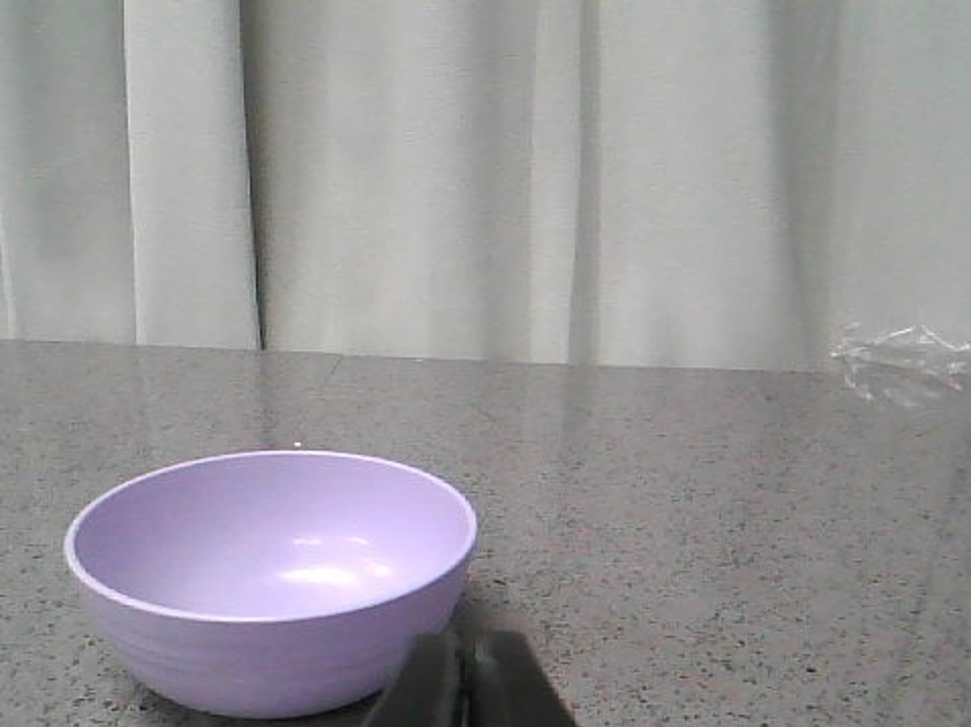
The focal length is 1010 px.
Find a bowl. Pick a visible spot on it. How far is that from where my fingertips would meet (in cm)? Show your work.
Where the fingertips would meet: at (470, 710), depth ≈ 12.0 cm
Bowl: at (265, 583), depth ≈ 38.0 cm
Ahead = object depth - fingertip depth = 38.0 - 12.0 = 26.0 cm
Right of the fingertips ≈ -7.7 cm
Down from the fingertips ≈ 1.7 cm
Distance = √(ahead² + right² + down²) = √(26.0² + (-7.7)² + 1.7²) = 27.2 cm
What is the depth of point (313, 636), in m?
0.281
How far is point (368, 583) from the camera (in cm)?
38.0
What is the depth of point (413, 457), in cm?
56.5
